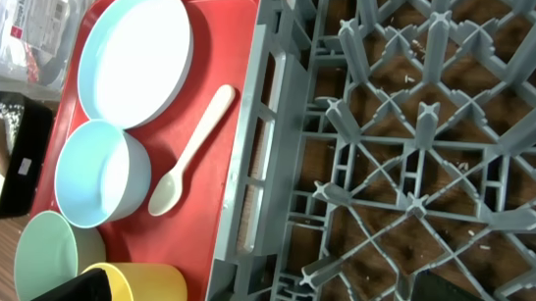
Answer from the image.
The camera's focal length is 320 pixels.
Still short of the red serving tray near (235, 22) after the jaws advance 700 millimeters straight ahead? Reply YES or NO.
NO.
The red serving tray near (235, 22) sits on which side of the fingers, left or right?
left
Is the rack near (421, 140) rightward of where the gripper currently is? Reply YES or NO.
YES.
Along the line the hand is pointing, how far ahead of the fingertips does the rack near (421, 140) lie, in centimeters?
13.9
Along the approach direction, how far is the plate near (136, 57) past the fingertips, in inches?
13.9
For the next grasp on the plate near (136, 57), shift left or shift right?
left
